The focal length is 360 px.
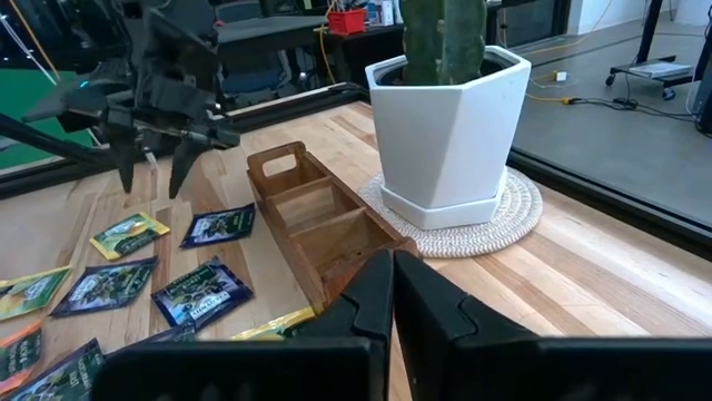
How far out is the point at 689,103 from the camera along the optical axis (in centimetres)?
265.1

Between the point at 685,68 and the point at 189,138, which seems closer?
the point at 189,138

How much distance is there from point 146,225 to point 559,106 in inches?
130.98

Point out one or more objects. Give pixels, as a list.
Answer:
- tray [323, 217]

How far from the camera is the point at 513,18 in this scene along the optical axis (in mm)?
4305

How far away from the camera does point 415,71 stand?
0.975ft

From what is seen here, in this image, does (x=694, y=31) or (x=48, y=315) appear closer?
(x=48, y=315)

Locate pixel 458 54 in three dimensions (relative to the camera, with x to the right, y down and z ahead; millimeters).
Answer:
(75, -117, 281)

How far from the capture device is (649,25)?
3.10 meters

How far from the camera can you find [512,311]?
259 mm

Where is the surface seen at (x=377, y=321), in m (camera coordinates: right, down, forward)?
(0.002, 0.021, 0.063)

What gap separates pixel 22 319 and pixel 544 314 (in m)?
0.44

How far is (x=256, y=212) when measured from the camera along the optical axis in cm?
42.9

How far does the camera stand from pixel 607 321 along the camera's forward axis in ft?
0.79

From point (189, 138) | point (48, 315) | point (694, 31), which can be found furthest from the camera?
point (694, 31)

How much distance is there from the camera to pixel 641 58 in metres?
3.24

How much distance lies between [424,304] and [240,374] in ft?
0.14

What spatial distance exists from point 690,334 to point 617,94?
3621mm
